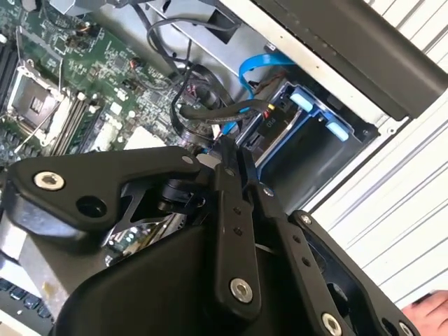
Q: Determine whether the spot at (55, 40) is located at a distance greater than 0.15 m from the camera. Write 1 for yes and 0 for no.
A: 1
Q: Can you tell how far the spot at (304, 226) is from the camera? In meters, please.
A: around 0.113 m
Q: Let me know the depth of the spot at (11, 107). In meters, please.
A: around 0.384 m
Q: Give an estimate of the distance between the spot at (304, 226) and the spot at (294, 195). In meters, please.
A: around 0.132 m
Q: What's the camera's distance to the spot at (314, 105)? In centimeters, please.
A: around 19.9 cm
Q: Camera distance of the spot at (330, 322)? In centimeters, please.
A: around 6.6 cm
